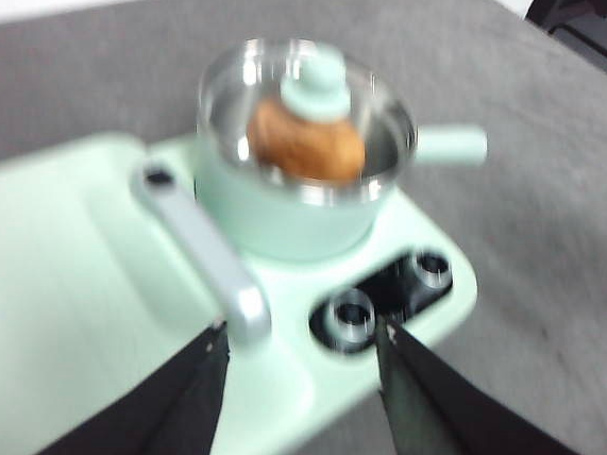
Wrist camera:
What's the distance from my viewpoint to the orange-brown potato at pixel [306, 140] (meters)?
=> 0.330 meters
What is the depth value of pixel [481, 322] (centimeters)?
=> 43.8 centimeters
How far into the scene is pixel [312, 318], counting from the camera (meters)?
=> 0.339 meters
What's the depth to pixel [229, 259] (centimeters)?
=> 27.5 centimeters
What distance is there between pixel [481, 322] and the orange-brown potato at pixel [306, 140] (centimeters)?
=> 24.0 centimeters
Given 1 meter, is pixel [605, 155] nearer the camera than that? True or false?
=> true
